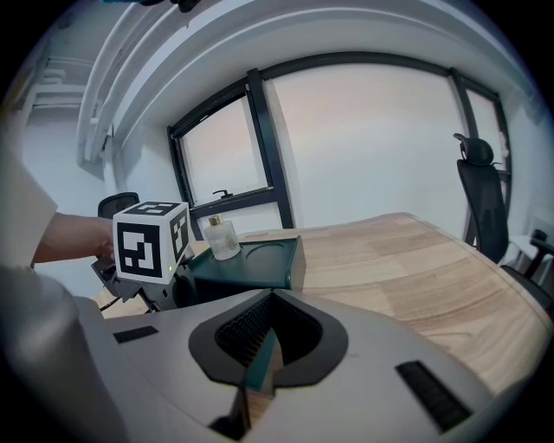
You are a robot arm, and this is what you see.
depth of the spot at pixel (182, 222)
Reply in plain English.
In this image, the depth of the spot at pixel (182, 222) is roughly 14.0 centimeters.
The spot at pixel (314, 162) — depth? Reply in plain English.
The spot at pixel (314, 162) is at a depth of 74.9 centimeters.
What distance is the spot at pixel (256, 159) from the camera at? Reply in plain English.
The spot at pixel (256, 159) appears at a camera distance of 82.3 centimeters.
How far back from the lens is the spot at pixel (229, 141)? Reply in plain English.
The camera is separated from the spot at pixel (229, 141) by 82.0 centimeters.
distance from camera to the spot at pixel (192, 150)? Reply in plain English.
From the lens, the spot at pixel (192, 150) is about 91.0 centimeters away.
